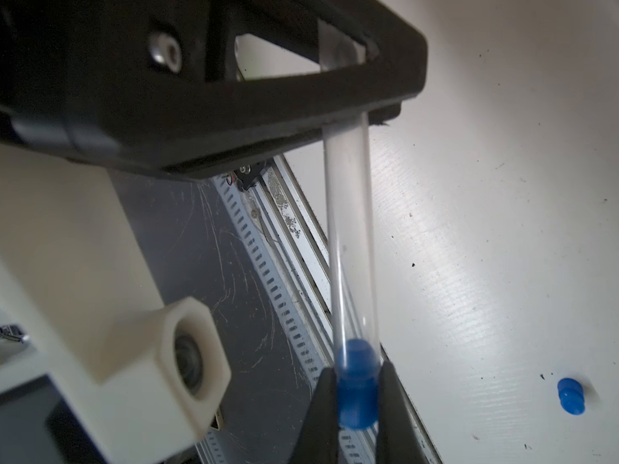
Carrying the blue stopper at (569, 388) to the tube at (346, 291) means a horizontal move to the left in the frame.
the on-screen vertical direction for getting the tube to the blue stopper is down
